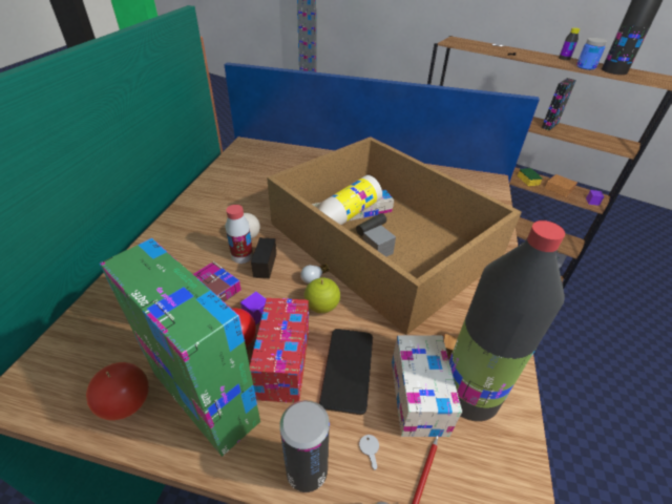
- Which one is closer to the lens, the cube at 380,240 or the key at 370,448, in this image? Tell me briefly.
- Should be the key.
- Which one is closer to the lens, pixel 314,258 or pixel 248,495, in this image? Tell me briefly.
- Should be pixel 248,495.
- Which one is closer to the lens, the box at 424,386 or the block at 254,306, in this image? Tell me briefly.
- Should be the box.
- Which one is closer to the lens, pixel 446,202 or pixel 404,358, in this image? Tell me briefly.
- Should be pixel 404,358.
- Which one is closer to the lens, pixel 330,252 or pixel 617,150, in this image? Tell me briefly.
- Should be pixel 330,252.
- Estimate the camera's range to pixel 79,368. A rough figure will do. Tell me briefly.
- 62 cm, roughly.
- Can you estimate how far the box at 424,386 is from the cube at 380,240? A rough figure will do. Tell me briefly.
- Best guess: 33 cm.
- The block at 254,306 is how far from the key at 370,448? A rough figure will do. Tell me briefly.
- Approximately 29 cm.
